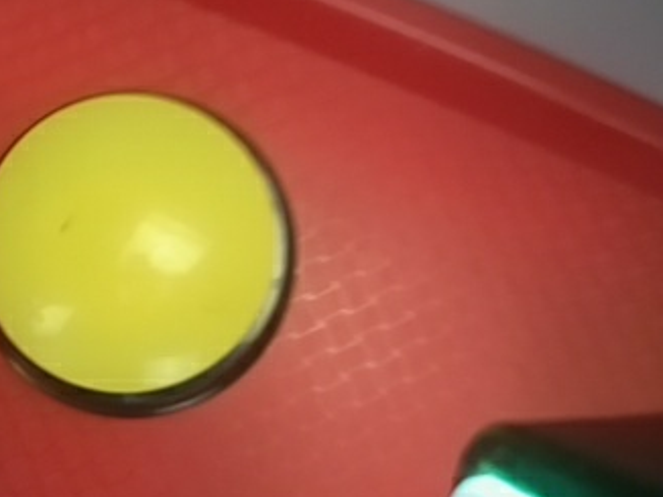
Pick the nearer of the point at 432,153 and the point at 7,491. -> the point at 7,491
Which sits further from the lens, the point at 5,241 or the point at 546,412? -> the point at 546,412
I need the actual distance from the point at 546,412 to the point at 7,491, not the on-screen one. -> approximately 15.5 cm
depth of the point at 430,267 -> approximately 20.0 cm
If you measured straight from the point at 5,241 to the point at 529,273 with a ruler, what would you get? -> approximately 14.5 cm
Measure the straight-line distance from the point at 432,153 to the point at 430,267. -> approximately 3.3 cm
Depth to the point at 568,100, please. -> approximately 20.1 cm
